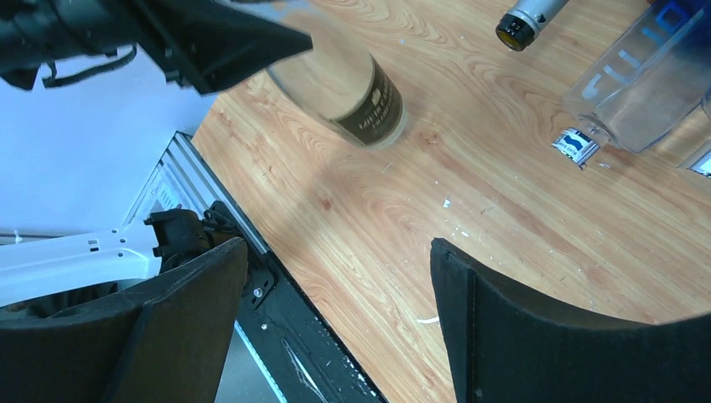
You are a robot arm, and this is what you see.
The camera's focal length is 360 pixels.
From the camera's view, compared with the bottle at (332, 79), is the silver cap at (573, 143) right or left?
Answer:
right
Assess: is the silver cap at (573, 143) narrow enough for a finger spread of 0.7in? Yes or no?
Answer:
No
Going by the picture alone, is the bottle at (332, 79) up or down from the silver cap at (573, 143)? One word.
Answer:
up
